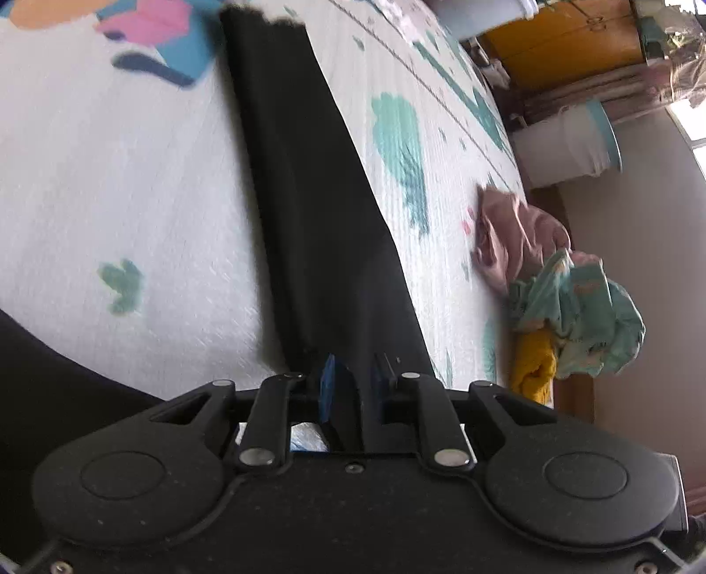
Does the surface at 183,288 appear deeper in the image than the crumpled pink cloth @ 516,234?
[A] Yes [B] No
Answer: [B]
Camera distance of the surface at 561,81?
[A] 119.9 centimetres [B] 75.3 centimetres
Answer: [A]
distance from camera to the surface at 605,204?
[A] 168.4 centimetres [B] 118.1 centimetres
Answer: [B]
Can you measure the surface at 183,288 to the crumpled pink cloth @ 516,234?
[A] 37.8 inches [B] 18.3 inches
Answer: [B]
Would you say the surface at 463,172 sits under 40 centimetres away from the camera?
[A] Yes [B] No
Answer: [B]
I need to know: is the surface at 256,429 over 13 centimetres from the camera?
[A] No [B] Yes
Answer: [A]
